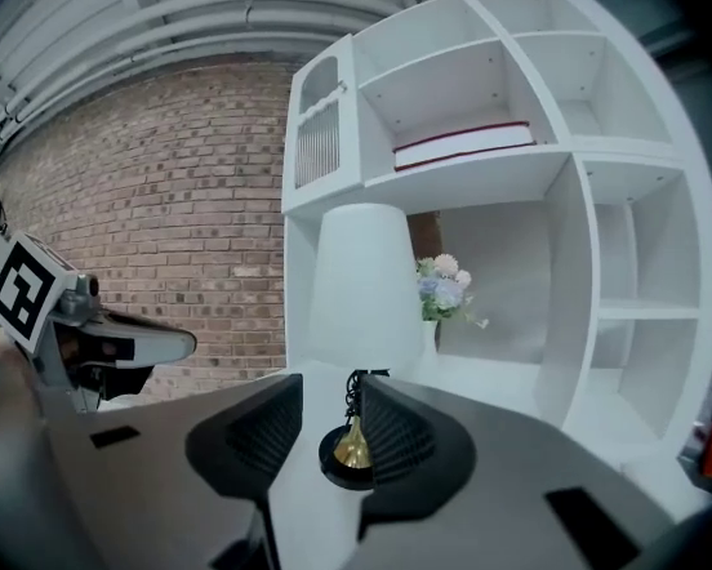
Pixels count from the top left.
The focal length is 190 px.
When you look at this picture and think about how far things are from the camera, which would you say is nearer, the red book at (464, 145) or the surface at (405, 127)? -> the red book at (464, 145)
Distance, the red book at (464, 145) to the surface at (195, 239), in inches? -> 38.0 in
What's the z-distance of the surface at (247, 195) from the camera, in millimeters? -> 729 mm
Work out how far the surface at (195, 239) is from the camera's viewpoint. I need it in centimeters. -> 66.7 cm
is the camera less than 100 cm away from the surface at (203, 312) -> yep
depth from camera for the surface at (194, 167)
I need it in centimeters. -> 63.8 cm
